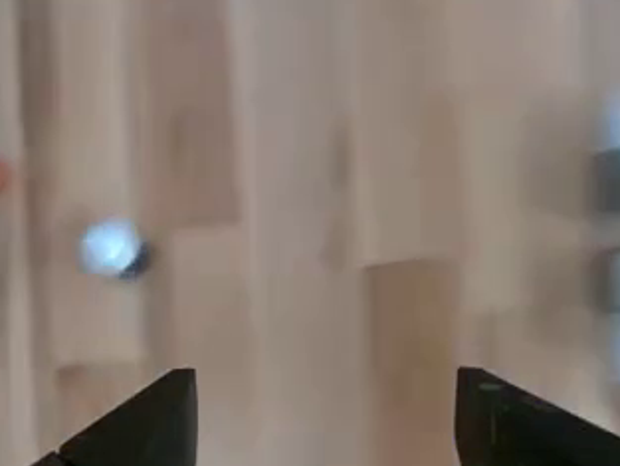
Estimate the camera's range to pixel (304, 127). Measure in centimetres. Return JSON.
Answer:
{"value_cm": 25.9}
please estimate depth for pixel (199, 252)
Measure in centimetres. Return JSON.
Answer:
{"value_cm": 25.0}
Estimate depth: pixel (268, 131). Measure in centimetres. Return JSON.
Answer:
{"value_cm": 25.9}
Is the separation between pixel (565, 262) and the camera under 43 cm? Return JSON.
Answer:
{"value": true}
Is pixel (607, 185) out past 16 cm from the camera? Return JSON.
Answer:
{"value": true}
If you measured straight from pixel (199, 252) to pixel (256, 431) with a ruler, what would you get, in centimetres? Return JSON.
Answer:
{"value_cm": 7.3}
